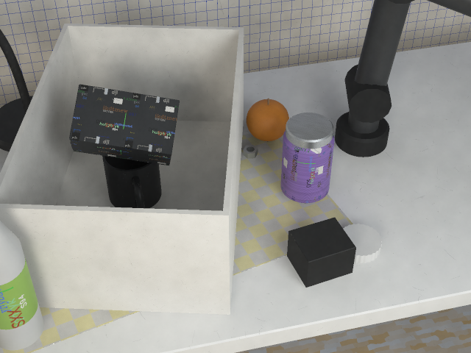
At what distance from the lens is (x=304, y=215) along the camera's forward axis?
39.81 inches

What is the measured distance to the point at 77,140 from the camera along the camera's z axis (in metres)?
0.912

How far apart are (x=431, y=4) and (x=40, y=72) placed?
2.512 ft

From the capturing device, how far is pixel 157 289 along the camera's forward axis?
2.828 ft

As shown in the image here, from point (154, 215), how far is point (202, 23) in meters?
0.662

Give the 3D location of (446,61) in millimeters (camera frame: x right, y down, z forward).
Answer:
(371, -203, 1294)

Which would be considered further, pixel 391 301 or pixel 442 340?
pixel 442 340

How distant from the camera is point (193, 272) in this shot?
2.750 feet

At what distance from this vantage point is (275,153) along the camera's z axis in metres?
1.110

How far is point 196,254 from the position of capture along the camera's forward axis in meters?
0.817

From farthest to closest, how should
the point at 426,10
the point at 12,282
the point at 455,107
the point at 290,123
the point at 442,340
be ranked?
the point at 442,340 → the point at 426,10 → the point at 455,107 → the point at 290,123 → the point at 12,282

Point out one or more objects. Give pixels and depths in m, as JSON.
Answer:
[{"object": "jar", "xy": [307, 157], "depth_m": 0.966}, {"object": "mug", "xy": [132, 182], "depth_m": 0.977}]

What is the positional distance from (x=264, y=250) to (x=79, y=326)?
255mm

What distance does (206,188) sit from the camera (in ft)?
3.439

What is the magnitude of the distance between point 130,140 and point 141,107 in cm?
4.7

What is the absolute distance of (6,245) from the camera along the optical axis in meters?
0.761

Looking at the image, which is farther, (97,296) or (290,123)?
(290,123)

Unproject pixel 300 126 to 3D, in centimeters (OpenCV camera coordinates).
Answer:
(8.6, -6.7, 97.3)
